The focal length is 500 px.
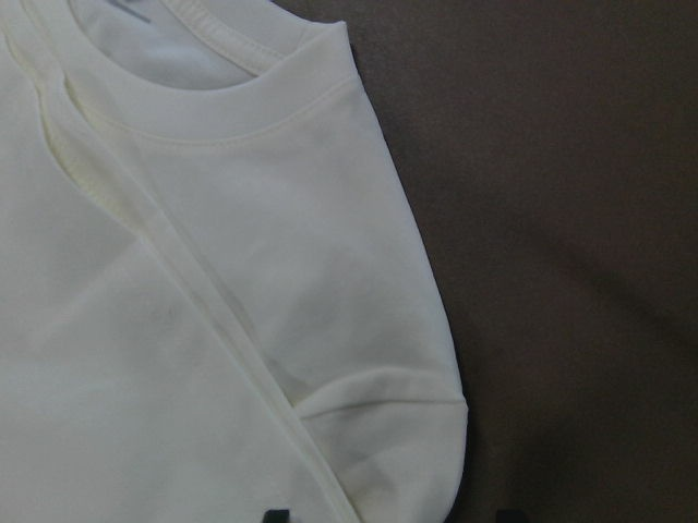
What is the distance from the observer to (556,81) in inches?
6.73

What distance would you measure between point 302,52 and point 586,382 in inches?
5.86

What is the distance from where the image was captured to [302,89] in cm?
18.4

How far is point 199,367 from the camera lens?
17.4 cm

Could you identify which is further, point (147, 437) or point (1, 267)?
point (1, 267)

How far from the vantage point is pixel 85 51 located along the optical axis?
0.207 meters

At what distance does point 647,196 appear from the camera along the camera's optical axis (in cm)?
15.9

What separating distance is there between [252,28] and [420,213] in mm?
98

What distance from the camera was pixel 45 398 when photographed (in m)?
0.184

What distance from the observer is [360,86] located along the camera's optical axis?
17.9 centimetres

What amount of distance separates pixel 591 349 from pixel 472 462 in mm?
51

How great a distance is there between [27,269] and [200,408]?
0.090 metres

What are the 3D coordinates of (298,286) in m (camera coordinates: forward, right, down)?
(0.173, -0.018, 0.009)

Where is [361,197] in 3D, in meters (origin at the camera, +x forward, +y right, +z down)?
(0.174, 0.004, -0.021)

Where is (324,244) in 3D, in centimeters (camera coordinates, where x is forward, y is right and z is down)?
(17.4, -0.9, -0.5)

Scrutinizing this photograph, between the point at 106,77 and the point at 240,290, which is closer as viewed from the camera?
the point at 240,290

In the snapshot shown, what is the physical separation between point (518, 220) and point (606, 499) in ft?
0.287

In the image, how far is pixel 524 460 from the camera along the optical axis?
15.3 cm

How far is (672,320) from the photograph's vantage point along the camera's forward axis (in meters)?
0.152

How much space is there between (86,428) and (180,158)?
4.06 inches
